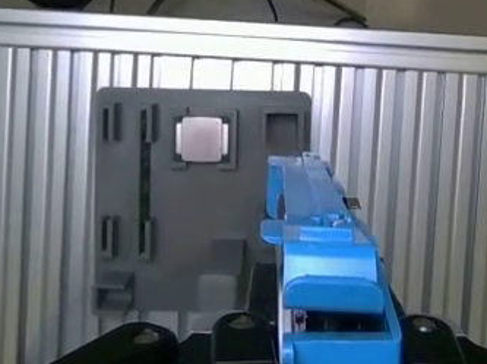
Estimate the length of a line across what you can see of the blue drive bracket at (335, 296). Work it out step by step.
Real span ≈ 2.0 cm
Edges: (280, 304), (387, 289)
Apparent span = sqrt((387 - 280)^2 + (304 - 289)^2) = 108 px
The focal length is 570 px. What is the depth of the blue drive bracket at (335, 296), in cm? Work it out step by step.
Distance from the camera = focal length * real span / apparent span = 570 * 2.0 / 108 = 10.6 cm
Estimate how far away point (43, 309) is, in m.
0.56
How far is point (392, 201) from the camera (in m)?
0.56
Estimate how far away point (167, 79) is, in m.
0.56
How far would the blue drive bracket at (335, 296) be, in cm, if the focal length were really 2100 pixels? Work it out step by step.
Distance from the camera = focal length * real span / apparent span = 2100 * 2.0 / 108 = 38.9 cm
